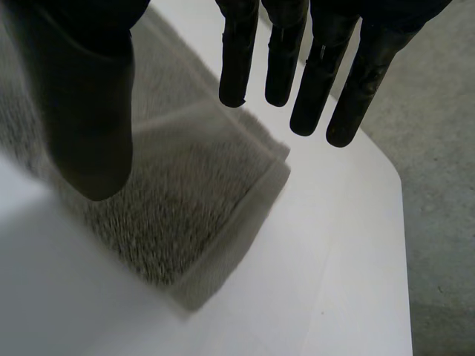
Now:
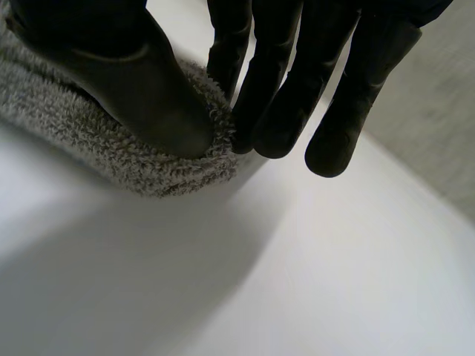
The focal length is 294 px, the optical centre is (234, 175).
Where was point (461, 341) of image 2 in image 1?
[316, 228]
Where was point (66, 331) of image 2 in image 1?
out of view
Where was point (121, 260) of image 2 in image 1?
out of view
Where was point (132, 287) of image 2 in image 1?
out of view
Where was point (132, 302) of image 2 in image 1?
out of view
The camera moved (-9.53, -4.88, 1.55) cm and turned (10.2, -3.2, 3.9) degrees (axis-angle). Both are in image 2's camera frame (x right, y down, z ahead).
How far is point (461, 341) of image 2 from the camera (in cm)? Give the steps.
In image 1: (316, 228)
Lens distortion: small
Corrected for the turn = (316, 228) rotated by (-10.2, 3.2, -3.9) degrees = (344, 279)
Shift in x = 344 - 461 = -117 px
Pixels from centre = 344 - 234 = 110 px
Depth = (focal length * move right - pixels from centre * move ahead) / shift = (294 * (-9.53) - 110 * 1.55) / (-117) = (-2801.82 - 170.5) / (-117) = -2972.32 / (-117) = 25.4 cm
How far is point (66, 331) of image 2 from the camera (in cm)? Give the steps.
In image 1: out of view, so can't triangulate
Estimated depth ~ 10.5 cm
